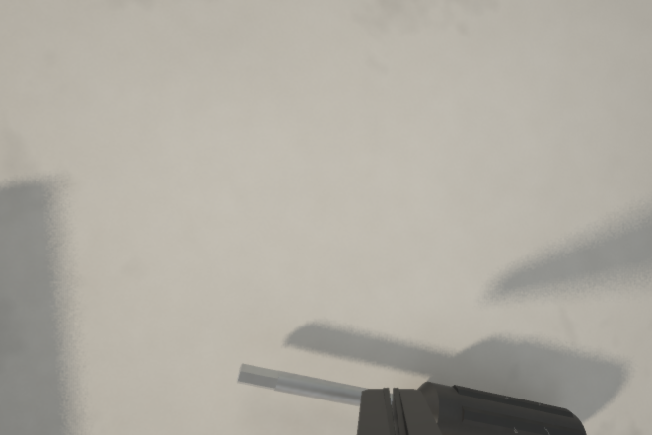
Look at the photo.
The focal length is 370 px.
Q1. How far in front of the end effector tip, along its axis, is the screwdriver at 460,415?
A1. 8 mm

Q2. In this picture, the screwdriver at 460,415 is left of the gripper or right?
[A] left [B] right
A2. B

